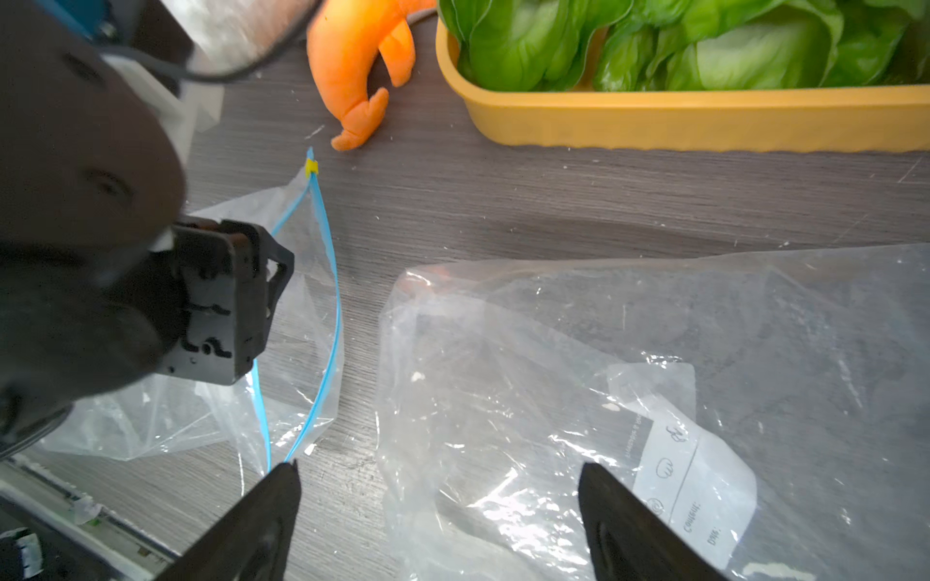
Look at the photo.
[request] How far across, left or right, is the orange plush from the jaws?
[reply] 0.073 m to the left
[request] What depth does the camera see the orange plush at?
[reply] ~0.252 m
